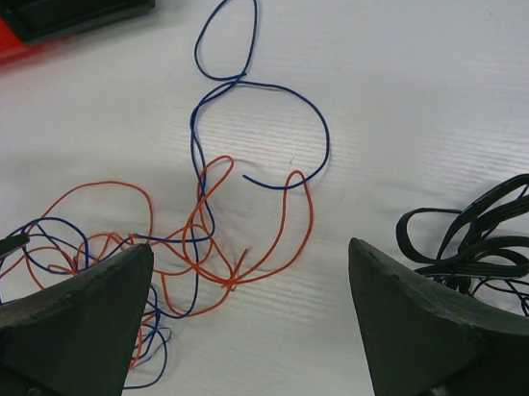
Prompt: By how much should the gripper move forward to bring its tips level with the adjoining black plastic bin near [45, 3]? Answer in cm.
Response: 20.4

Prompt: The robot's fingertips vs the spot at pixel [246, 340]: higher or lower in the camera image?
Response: higher

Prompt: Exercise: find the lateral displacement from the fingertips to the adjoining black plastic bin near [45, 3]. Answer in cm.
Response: left 15.1

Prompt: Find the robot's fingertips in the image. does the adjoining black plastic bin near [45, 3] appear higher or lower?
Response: higher

